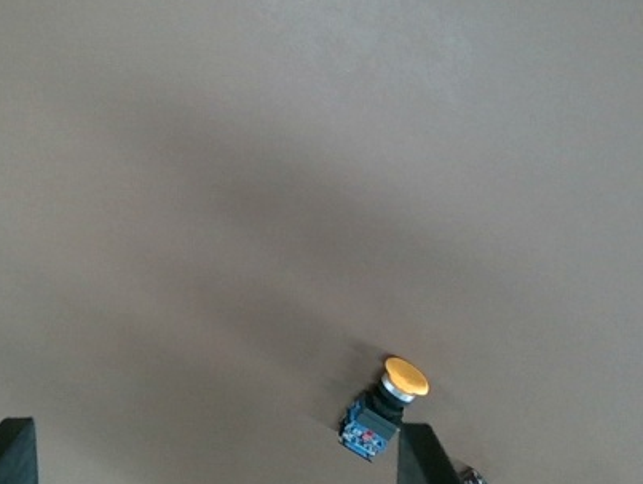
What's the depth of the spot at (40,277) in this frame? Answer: Somewhere near 20.0 in.
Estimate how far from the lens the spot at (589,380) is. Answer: The camera is 20.4 in from the spot at (589,380).
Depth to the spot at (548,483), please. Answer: Depth: 21.4 in.
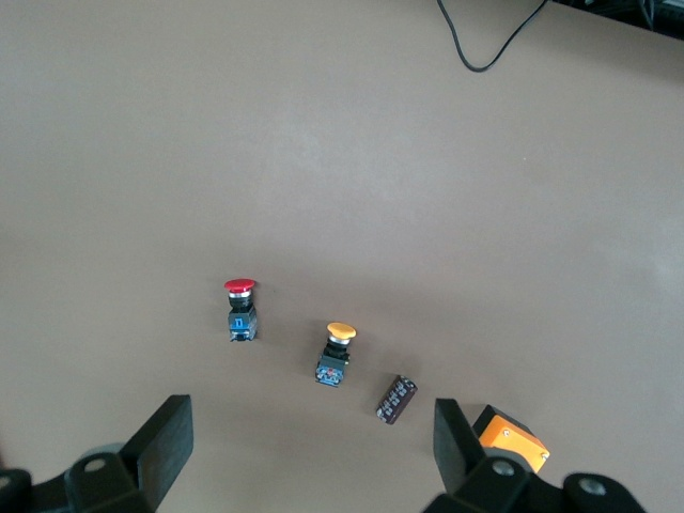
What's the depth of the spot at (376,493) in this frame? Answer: Somewhere near 23.6 in.
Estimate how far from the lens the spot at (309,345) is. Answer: The camera is 22.7 in from the spot at (309,345).
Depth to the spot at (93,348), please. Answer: Depth: 22.9 in.
